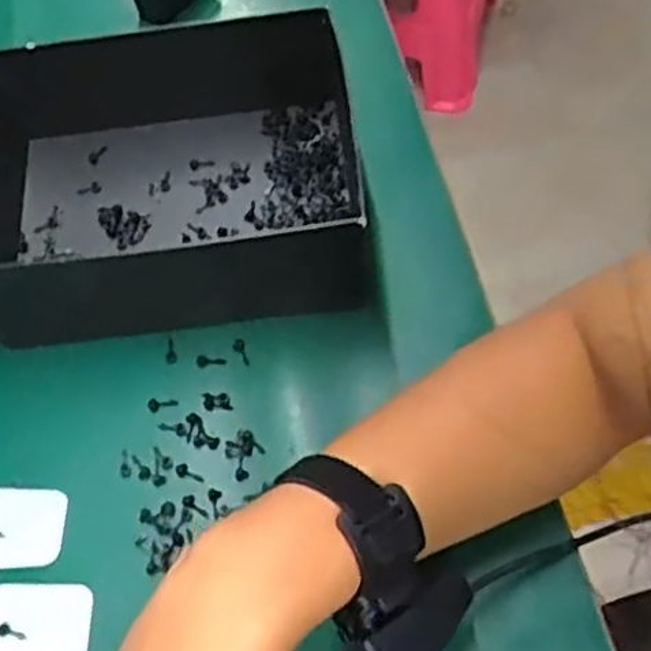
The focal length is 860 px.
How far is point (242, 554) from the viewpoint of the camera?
33.9 cm

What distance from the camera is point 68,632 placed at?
17.38 inches

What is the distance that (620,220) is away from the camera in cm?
167.7

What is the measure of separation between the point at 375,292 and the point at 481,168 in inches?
42.20

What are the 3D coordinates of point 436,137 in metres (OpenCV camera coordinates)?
(0.189, -0.322, 1.477)

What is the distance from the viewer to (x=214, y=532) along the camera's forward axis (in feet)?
1.171

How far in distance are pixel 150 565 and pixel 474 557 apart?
171 millimetres

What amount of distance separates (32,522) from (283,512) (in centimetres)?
18.9

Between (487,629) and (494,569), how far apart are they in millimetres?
31

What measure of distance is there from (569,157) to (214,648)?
1.505 meters

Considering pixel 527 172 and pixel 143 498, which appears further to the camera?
pixel 527 172

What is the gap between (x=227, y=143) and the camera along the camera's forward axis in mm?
610

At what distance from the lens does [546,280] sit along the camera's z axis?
62.52 inches

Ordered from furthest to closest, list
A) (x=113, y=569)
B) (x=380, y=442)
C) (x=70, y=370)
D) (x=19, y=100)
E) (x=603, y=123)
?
(x=603, y=123) → (x=19, y=100) → (x=70, y=370) → (x=113, y=569) → (x=380, y=442)

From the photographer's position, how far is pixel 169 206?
1.910 ft

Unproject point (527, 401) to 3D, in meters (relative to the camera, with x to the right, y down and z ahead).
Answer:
(0.095, 0.036, 0.407)

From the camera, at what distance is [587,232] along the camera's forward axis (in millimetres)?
1638

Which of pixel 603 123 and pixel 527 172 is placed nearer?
pixel 527 172

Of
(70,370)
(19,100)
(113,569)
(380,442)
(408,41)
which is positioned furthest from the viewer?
(408,41)

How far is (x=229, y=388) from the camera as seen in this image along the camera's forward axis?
1.676 feet

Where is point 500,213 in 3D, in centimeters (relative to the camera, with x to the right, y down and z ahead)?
(31.5, -20.2, 155.9)

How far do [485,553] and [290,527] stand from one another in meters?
0.141

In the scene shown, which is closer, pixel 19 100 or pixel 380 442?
pixel 380 442
